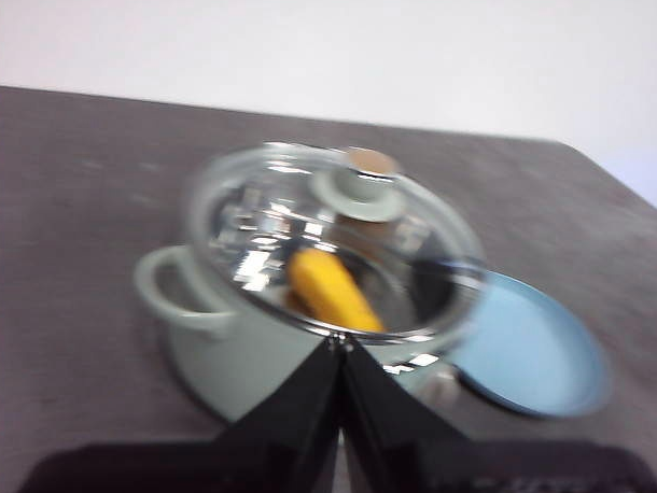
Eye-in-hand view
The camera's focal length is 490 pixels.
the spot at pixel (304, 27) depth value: 790 mm
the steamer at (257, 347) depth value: 306 mm
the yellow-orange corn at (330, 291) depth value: 403 mm
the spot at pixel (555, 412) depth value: 455 mm
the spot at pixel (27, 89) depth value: 698 mm
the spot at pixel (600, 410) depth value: 484 mm
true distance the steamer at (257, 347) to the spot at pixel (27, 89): 613 mm
